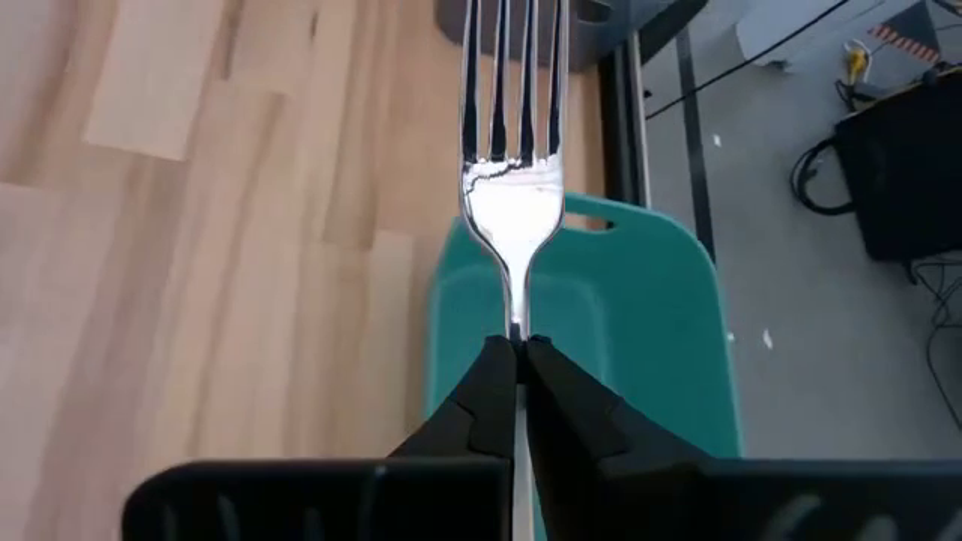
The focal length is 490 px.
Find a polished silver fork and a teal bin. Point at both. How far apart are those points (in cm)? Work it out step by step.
Polished silver fork: at (513, 185), depth ~ 11.4 cm
Teal bin: at (626, 307), depth ~ 28.8 cm
Difference in the image plane ~ 8.9 cm
Depth difference = 28.8 - 11.4 = 17.4 cm
Distance = sqrt(difference in the image plane**2 + depth difference**2) = sqrt(8.9**2 + 17.4**2) = 19.5 cm
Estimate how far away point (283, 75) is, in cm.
26.8
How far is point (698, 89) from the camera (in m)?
1.66
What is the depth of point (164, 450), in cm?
20.5
